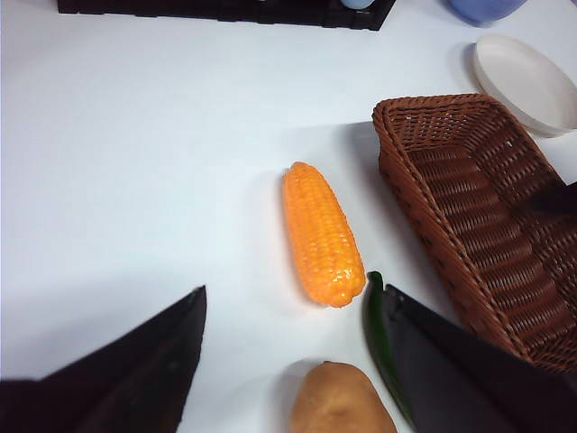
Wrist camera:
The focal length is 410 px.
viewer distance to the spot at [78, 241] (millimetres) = 301
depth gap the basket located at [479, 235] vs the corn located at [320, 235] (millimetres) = 96
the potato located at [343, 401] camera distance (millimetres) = 240
